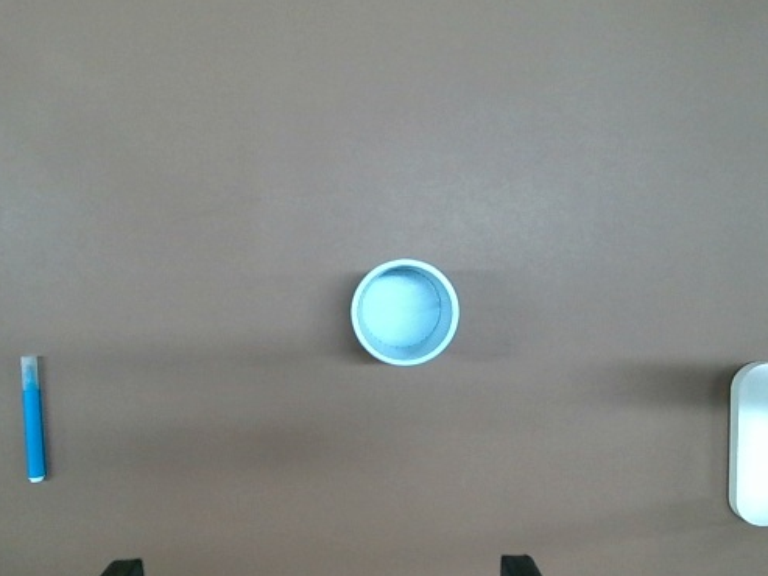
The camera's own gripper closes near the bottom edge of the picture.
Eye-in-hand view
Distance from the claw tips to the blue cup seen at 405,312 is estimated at 0.440 m.
